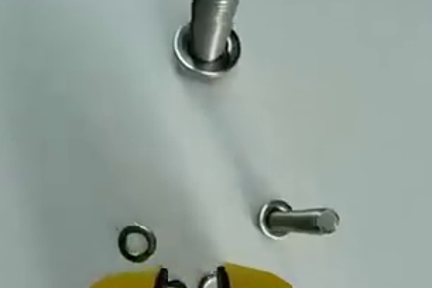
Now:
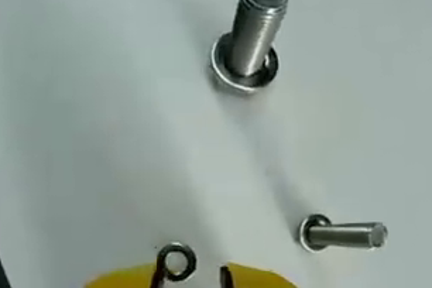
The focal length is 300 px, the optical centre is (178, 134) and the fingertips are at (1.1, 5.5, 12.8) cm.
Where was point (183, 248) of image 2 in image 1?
[143, 230]
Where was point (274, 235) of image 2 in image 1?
[237, 221]
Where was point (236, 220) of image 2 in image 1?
[198, 205]
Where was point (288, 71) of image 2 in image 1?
[253, 57]
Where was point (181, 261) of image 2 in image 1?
[142, 243]
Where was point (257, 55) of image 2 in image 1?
[218, 41]
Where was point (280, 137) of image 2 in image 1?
[243, 122]
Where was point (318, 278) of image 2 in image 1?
[282, 266]
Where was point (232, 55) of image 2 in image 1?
[194, 42]
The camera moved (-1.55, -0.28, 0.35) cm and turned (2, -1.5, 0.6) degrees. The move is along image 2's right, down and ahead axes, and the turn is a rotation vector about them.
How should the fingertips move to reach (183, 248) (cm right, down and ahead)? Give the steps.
In image 1: (143, 230)
Lens distortion: too large to triangulate
Estimated depth ≈ 13.9 cm
Right of the camera ≈ 0.2 cm
Down from the camera ≈ 5.6 cm
Offset = (right, down, depth) − fingertips = (0.2, 5.6, 13.9) − (1.1, 5.5, 12.8) = (-0.9, 0.1, 1.1) cm
Is that point where the fingertips would close? maybe
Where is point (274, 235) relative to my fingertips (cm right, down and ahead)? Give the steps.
In image 1: (237, 221)
Lens distortion: too large to triangulate
Estimated depth ≈ 14.1 cm
Right of the camera ≈ 4.9 cm
Down from the camera ≈ 5.1 cm
Offset = (right, down, depth) − fingertips = (4.9, 5.1, 14.1) − (1.1, 5.5, 12.8) = (3.8, -0.4, 1.3) cm
Is that point where the fingertips would close? maybe
